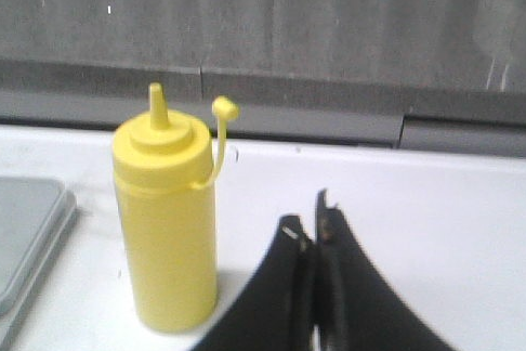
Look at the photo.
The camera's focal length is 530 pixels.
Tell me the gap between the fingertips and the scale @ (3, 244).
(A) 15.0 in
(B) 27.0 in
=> (A) 15.0 in
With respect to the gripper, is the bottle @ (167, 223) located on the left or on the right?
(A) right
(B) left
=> (B) left
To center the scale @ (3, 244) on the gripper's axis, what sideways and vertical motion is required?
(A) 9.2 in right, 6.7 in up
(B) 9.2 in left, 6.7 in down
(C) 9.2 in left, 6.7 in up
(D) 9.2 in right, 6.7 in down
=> (B) 9.2 in left, 6.7 in down
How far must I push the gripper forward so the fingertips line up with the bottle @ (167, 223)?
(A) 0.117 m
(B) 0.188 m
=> (B) 0.188 m
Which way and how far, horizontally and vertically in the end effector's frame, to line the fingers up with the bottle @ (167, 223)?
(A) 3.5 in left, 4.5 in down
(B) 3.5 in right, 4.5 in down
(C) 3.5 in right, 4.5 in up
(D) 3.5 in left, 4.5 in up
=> (A) 3.5 in left, 4.5 in down
